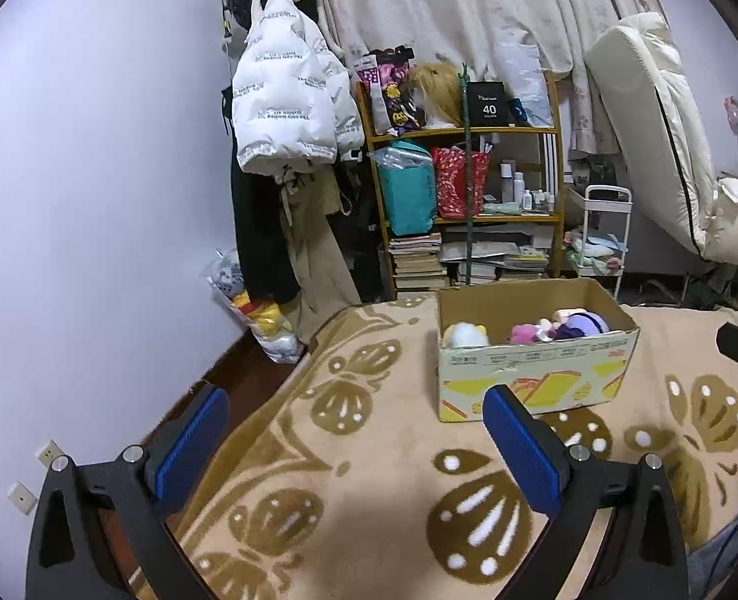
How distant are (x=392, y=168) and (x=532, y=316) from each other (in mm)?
722

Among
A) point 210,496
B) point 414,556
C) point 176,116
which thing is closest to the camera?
point 414,556

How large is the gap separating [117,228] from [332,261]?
0.776 meters

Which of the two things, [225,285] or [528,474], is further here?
[225,285]

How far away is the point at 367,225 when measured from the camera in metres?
1.209

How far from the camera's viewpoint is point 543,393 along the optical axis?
0.971 ft

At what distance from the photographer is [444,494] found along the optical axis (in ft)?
0.857

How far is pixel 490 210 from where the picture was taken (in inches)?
41.01

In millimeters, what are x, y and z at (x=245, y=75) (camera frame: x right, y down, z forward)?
(-327, -612, 619)

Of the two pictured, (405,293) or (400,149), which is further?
(405,293)

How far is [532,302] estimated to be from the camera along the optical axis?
1.289ft

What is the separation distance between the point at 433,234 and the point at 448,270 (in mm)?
172

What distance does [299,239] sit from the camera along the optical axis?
105.4 centimetres

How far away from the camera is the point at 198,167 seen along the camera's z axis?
0.955 metres

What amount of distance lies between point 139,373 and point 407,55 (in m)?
1.400

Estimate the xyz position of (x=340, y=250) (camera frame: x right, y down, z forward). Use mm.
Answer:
(-104, -184, 1116)

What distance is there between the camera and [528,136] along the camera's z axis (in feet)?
3.390
